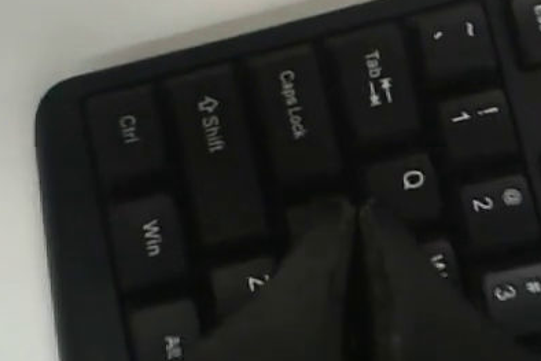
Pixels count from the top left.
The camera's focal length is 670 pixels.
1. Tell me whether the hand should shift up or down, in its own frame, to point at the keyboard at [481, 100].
up
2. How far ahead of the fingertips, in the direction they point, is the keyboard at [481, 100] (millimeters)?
37
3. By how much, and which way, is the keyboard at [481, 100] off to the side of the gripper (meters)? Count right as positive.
0.028
